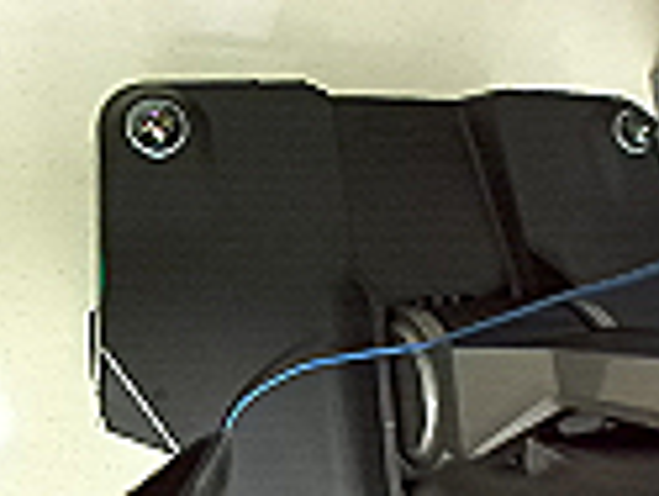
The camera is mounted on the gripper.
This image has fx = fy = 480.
In the comparison between the surface at [71, 203] and the surface at [202, 187], the closer to the camera is the surface at [202, 187].
When the surface at [498, 176] and the surface at [134, 76] are compared by distance to the camera, the closer is the surface at [498, 176].
The depth of the surface at [28, 313] minus the depth of the surface at [234, 329] comes out to 22 cm.
The photo places the surface at [129, 50] at a depth of 71 cm.
The vector from the surface at [202, 187] to the surface at [28, 313] has a length of 38 cm.
